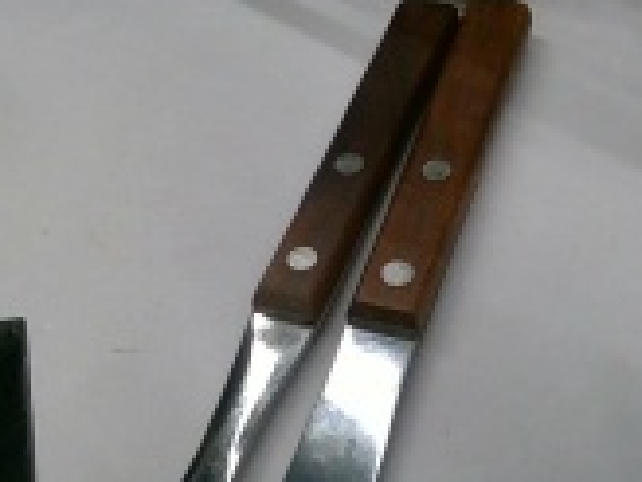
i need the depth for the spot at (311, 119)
0.200m
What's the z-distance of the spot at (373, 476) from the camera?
0.133m
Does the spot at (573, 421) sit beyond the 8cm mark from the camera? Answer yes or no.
yes
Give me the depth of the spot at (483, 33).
0.198m
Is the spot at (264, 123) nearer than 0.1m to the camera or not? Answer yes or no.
no
